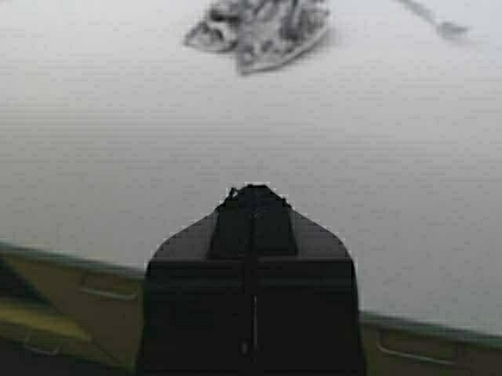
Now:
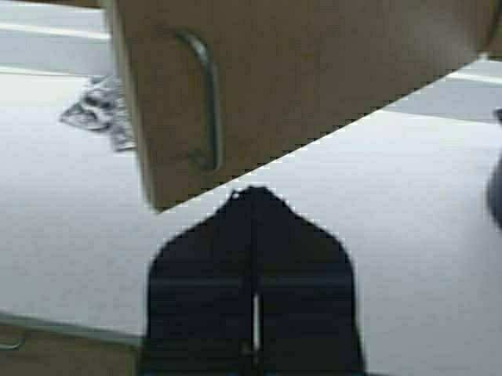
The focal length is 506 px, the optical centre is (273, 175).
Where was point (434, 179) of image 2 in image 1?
out of view
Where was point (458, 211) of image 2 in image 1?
out of view
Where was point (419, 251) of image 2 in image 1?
out of view
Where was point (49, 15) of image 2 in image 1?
out of view
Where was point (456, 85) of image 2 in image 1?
out of view
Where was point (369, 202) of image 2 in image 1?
out of view
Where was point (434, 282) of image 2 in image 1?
out of view
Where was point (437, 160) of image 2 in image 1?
out of view
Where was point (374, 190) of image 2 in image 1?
out of view
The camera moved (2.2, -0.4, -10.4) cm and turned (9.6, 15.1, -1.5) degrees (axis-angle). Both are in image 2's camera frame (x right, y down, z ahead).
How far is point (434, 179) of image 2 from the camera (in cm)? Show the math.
In image 1: out of view, so can't triangulate
Depth ≈ 82.4 cm
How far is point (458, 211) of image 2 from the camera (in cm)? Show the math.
In image 1: out of view, so can't triangulate
Depth ≈ 77.6 cm
